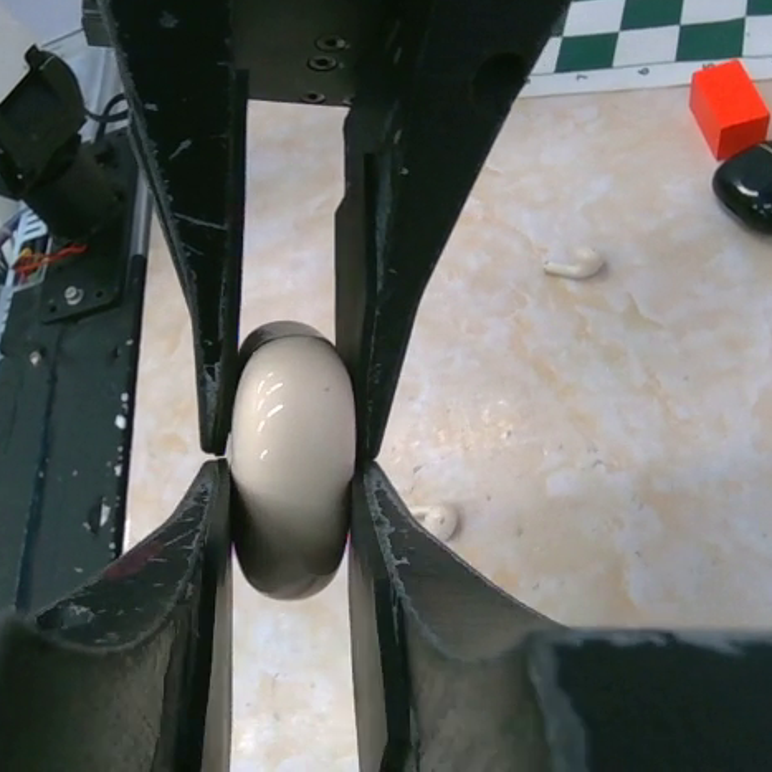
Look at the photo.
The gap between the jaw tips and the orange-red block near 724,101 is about 37.5 cm.
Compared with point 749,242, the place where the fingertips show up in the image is lower.
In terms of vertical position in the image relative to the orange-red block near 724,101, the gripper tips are further down.
